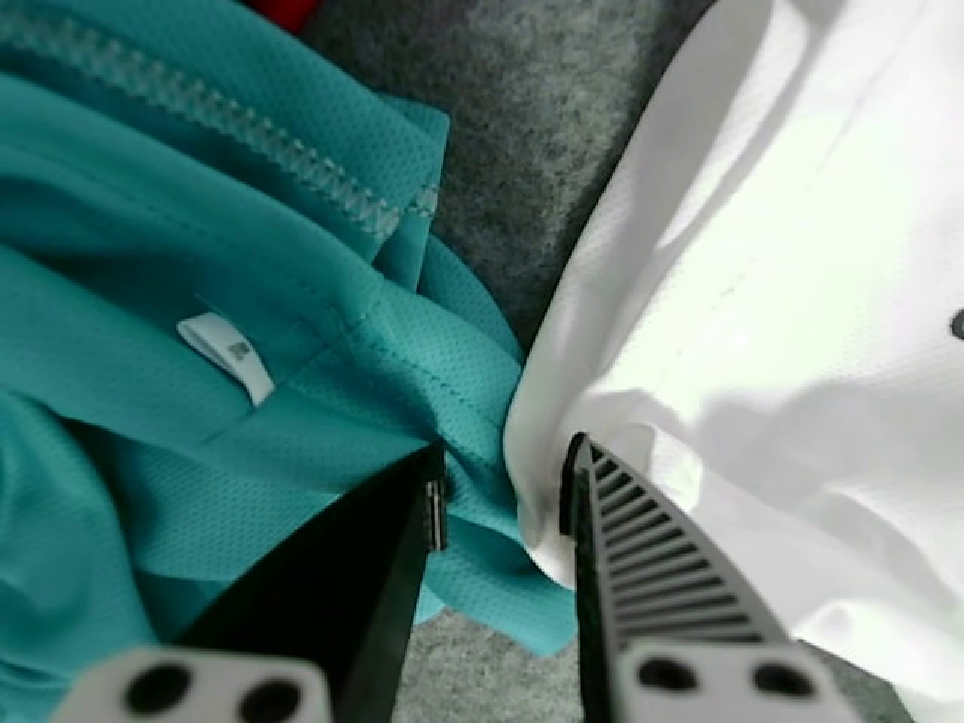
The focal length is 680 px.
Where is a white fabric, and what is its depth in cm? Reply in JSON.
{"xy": [758, 300], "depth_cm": 12.6}
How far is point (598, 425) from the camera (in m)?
0.13
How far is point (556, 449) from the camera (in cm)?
12.8
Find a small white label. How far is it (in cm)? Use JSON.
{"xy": [208, 335], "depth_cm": 10.9}
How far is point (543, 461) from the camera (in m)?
0.13
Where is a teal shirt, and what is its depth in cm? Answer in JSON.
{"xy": [196, 166], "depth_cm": 9.5}
